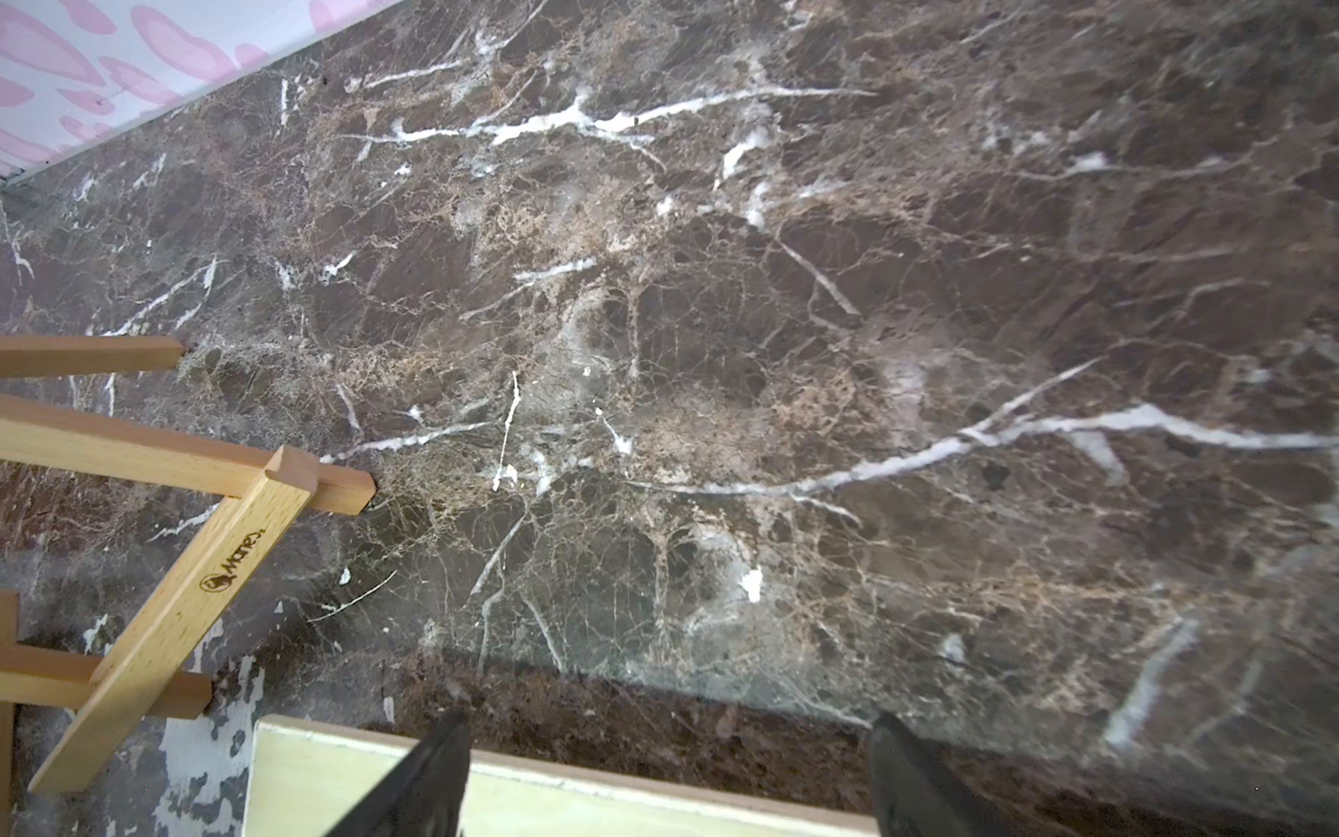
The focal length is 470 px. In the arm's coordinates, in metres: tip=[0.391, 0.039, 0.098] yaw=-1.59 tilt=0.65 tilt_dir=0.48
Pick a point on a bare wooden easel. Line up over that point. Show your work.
Bare wooden easel: at (132, 684)
Spot straight below the gripper: (759, 584)
Error right in the picture ~ -0.274 m
Error up in the picture ~ -0.053 m
Picture right, in the arm's axes = (cos(yaw), sin(yaw)) = (cos(-1.59), sin(-1.59)) = (-0.019, -1.000)
Picture up, in the arm's axes = (-sin(yaw), cos(yaw)) = (1.000, -0.019)
Move = error right * picture right + error up * picture up = -0.274 * (-0.019, -1.000) + (-0.053) * (1.000, -0.019) = (-0.048, 0.275) m
Goal = tip + move = (0.391, 0.039) + (-0.048, 0.275) = (0.343, 0.314) m
Distance to move = sqrt((-0.048)**2 + 0.275**2) = 0.279 m
Lined up before moving (within 0.02 m)? 0.279 >= 0.02, so no
